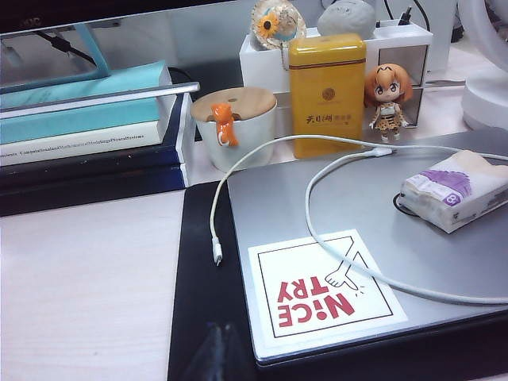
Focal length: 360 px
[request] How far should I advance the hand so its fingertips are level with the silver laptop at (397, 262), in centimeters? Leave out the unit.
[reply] 13.7
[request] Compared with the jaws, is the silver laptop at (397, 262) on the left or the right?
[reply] right
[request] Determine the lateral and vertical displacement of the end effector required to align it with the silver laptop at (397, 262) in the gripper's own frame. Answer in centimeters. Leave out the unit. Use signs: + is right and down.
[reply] 10.7, 10.2
